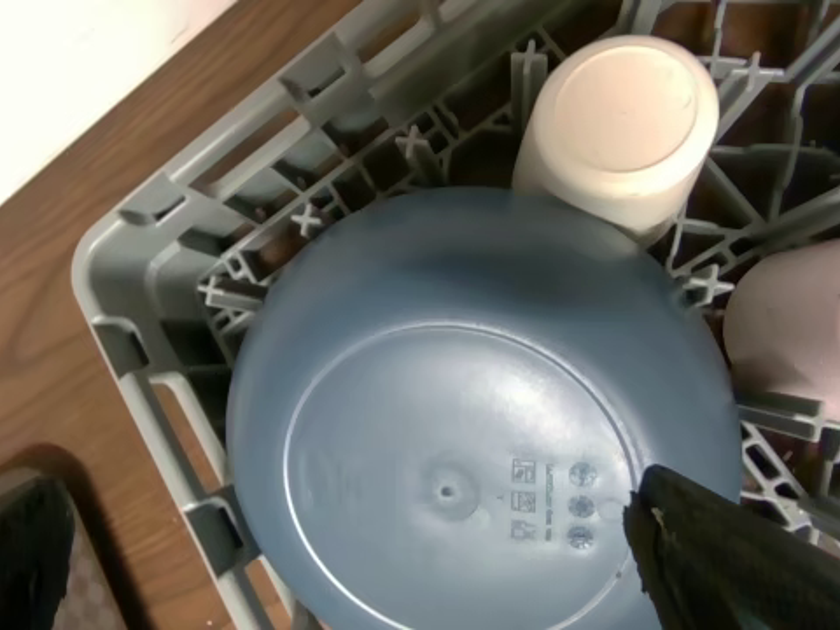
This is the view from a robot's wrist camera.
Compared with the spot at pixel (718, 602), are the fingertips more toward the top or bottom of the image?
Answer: top
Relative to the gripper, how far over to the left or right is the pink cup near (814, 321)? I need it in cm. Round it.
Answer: right: 15 centimetres
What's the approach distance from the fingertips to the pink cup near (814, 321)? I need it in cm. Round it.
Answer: 9 centimetres
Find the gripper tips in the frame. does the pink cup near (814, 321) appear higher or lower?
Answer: higher
